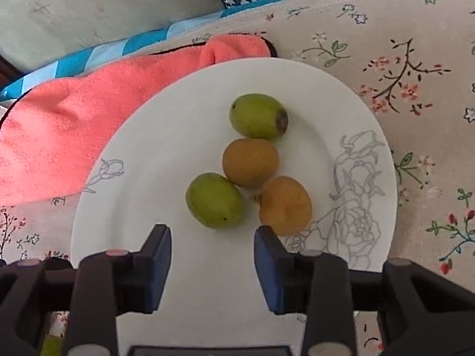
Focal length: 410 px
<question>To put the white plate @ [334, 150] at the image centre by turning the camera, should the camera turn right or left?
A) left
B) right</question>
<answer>B</answer>
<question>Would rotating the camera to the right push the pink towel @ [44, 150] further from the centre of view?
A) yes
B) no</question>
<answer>A</answer>
